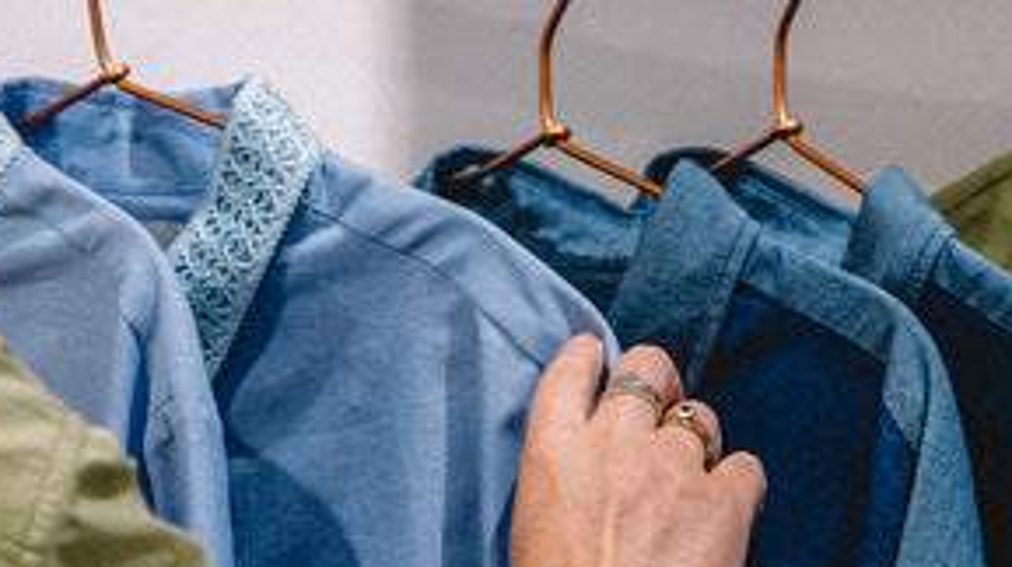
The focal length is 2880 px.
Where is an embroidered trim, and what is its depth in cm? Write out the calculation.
Location: (243, 215)
Opposite edges: (208, 372), (274, 92)
Size in pixels = sqrt((274 - 208)**2 + (372 - 92)**2) = 288 px
Real size ~ 10.7 cm
Depth = focal length * real size / size in pixels = 2880 * 10.7 / 288 = 107.0 cm
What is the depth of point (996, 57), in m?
1.47
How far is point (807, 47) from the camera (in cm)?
144.1
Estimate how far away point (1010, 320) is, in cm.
112.9
